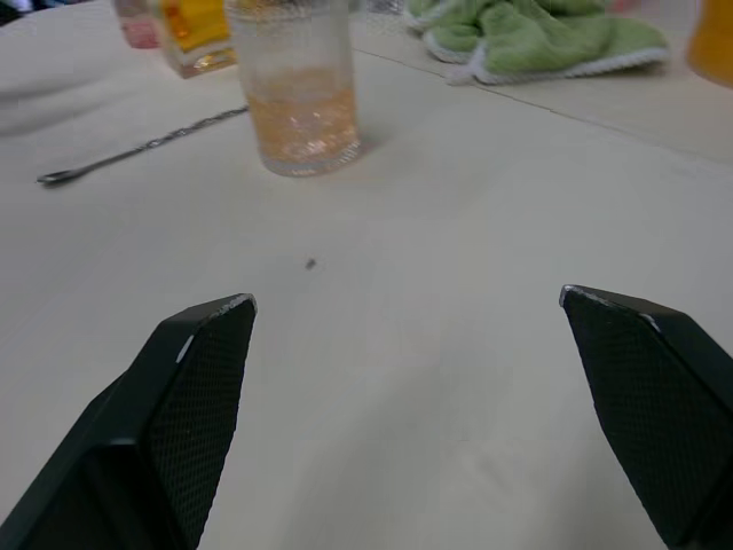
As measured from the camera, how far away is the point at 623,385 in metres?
0.079

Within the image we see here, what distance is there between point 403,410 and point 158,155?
256 millimetres

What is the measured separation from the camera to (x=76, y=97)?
0.397m

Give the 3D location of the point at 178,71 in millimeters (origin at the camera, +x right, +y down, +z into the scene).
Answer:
(-179, -189, 423)

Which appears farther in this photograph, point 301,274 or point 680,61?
point 680,61

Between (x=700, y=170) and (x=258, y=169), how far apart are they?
27.0 centimetres

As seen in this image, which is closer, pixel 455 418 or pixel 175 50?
pixel 455 418

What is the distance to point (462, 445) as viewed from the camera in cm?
15.3

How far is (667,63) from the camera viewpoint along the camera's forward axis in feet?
1.216

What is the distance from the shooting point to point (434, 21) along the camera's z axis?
0.430 m

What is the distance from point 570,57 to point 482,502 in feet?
1.148

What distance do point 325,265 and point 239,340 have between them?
0.133 metres

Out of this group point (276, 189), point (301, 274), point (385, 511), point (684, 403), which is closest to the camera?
point (684, 403)

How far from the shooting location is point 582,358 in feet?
0.316

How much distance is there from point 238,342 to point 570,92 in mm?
352

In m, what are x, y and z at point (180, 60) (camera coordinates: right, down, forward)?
(-0.171, -0.193, 0.409)

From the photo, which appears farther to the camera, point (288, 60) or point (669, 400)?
point (288, 60)

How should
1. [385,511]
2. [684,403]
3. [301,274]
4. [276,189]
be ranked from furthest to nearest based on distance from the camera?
[276,189], [301,274], [385,511], [684,403]

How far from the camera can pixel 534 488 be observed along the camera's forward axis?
0.454 ft

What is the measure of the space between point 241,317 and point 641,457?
7.7 cm

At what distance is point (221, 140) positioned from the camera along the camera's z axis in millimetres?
325

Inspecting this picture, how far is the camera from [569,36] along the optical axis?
0.365 metres

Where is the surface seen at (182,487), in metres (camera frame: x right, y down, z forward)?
(-0.026, 0.031, 0.064)
